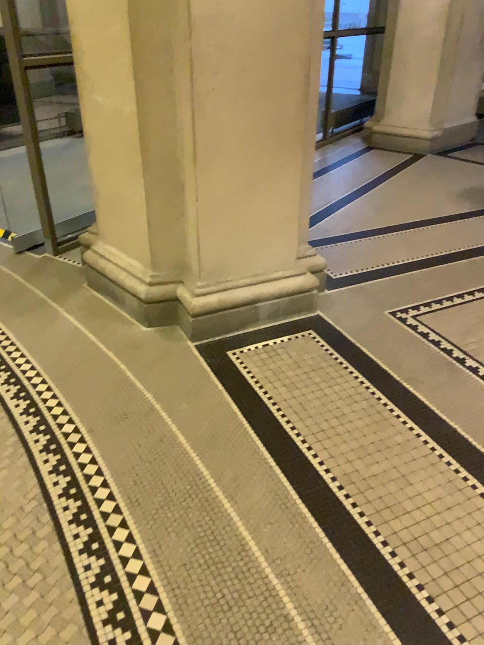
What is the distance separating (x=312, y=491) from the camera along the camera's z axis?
181 centimetres

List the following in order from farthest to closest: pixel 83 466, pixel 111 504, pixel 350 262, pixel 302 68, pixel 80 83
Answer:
pixel 350 262 → pixel 80 83 → pixel 302 68 → pixel 83 466 → pixel 111 504

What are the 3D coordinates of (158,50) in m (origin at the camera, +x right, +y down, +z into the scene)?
(-0.34, -1.09, 2.19)

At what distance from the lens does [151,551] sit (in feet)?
5.29

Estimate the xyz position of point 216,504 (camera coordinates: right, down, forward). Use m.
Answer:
(-0.08, 0.62, 1.76)

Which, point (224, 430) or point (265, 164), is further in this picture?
point (265, 164)

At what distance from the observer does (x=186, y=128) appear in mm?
2307

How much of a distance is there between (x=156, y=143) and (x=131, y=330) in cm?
92

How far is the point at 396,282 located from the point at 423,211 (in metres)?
1.38

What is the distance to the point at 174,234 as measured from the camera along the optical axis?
2629mm

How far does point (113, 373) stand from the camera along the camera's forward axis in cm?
238

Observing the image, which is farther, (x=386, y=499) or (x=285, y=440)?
(x=285, y=440)

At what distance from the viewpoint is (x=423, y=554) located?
5.30 feet

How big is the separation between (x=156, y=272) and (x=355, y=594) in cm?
173

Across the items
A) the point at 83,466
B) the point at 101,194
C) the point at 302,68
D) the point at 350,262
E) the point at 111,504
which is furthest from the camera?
the point at 350,262

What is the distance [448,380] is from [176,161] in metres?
1.57

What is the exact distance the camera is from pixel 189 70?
218 centimetres

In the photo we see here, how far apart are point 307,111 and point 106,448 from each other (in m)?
1.69

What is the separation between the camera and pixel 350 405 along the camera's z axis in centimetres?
220

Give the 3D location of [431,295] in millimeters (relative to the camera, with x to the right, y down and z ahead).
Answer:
(1088, -119, 3059)

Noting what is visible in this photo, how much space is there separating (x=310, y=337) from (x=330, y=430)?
0.67 meters

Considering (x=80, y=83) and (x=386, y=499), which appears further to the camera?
(x=80, y=83)

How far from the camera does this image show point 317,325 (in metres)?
2.75
